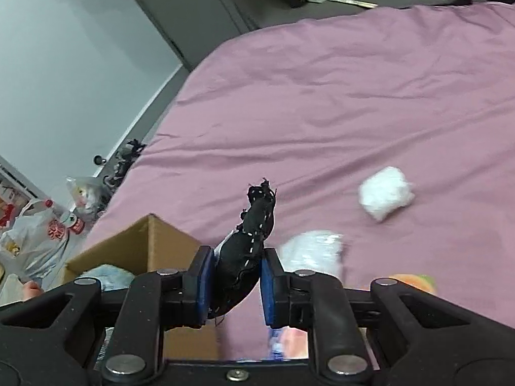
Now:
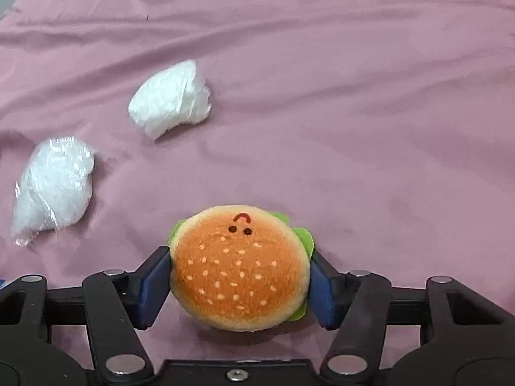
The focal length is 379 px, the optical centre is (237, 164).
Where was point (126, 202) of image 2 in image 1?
[371, 265]
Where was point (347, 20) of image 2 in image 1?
[472, 121]
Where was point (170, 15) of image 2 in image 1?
[343, 134]
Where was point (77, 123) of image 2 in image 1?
[303, 222]
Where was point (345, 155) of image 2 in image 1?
[498, 205]
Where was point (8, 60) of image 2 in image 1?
[186, 180]
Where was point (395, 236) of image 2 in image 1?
out of view
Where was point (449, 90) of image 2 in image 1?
out of view
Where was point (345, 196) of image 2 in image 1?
[505, 228]
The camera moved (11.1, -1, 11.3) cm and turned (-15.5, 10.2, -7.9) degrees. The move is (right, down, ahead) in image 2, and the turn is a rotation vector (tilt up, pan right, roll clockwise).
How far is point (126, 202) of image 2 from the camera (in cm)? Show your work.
Match in image 1: (371, 265)
Lens distortion: too large to triangulate
Depth by eye ≈ 20.6 cm
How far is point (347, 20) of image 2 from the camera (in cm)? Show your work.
Match in image 1: (472, 121)
Lens distortion: too large to triangulate
Depth by eye ≈ 22.5 cm
